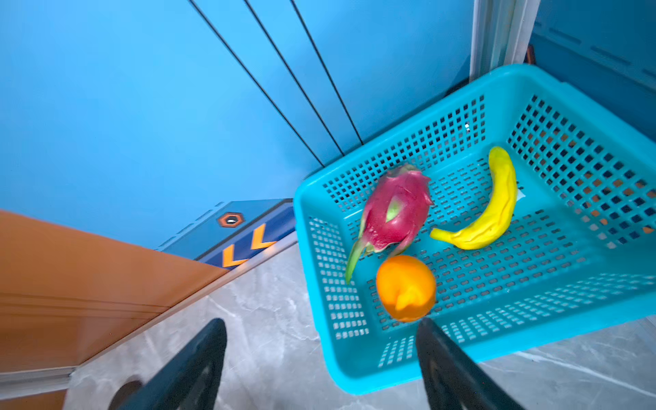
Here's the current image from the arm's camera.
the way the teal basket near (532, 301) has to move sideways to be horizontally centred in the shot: left.
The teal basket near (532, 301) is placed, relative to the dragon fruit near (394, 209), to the right in this shot.
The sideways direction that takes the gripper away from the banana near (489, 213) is left.
